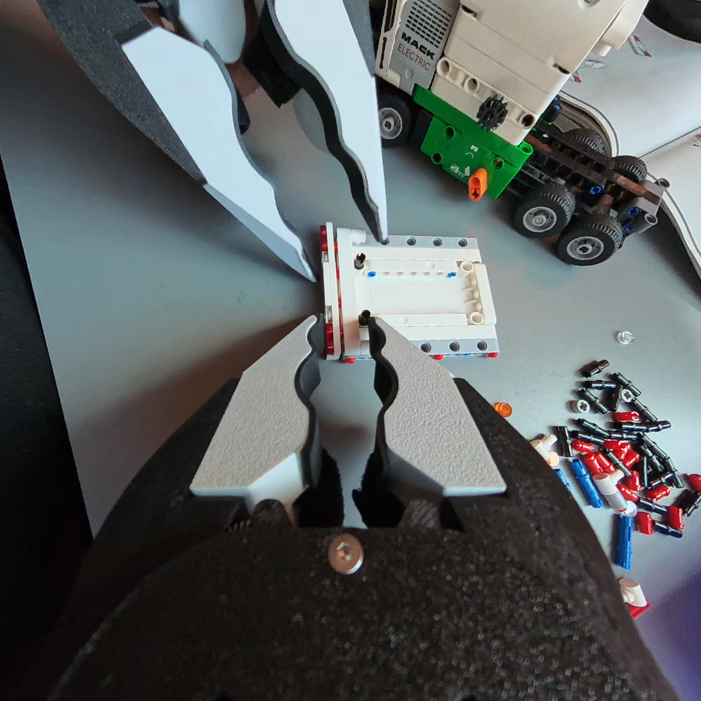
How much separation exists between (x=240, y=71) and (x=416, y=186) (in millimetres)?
112

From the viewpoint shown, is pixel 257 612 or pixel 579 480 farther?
pixel 579 480

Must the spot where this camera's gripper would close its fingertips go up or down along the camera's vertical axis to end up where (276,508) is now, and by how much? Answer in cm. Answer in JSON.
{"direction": "down", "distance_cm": 4.7}

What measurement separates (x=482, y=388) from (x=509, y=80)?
146mm

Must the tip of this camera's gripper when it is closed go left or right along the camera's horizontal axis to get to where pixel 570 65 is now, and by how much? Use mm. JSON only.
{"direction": "right", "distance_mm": 91}

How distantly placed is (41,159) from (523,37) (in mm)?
245

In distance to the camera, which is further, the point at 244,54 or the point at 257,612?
the point at 244,54

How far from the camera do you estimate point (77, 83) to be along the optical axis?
0.176 meters

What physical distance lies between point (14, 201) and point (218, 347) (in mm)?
132

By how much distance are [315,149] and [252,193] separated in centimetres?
9.3

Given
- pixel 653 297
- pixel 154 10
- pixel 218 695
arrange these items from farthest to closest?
pixel 653 297 → pixel 154 10 → pixel 218 695

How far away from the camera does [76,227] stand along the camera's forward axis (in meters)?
0.154

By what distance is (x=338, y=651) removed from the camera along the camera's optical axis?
4.0cm

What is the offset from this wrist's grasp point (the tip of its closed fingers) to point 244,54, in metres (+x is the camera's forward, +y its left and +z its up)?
(-0.029, 0.044, 0.109)

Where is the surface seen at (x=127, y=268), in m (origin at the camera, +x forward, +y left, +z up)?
(0.152, 0.116, 0.043)

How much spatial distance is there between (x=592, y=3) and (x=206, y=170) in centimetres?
15.6

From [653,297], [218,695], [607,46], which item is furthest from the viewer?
[653,297]

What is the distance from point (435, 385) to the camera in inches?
3.58

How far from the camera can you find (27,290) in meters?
0.145

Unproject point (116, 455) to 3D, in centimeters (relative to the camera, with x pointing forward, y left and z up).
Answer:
(13.0, 10.4, -4.7)

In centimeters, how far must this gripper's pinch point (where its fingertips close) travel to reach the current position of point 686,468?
20.7

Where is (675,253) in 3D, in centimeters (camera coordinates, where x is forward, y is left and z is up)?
(20.7, -22.9, 6.8)

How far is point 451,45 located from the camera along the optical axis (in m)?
0.135

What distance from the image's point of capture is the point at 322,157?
7.39 inches

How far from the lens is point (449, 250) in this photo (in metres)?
0.174

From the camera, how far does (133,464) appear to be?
0.427 ft
